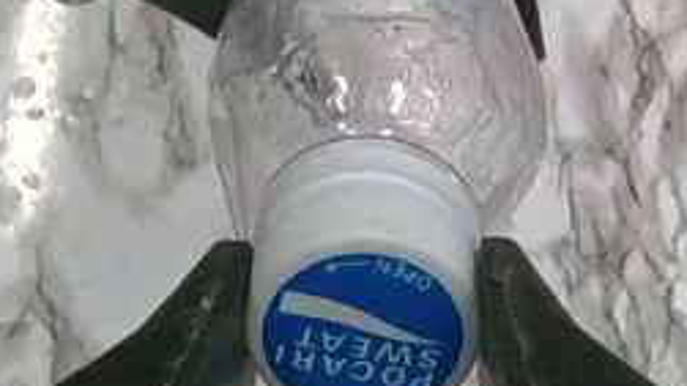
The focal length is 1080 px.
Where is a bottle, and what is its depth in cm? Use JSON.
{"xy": [381, 108], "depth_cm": 15.5}
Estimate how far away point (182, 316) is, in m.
0.116
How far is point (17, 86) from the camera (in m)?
0.437
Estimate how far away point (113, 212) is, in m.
0.432
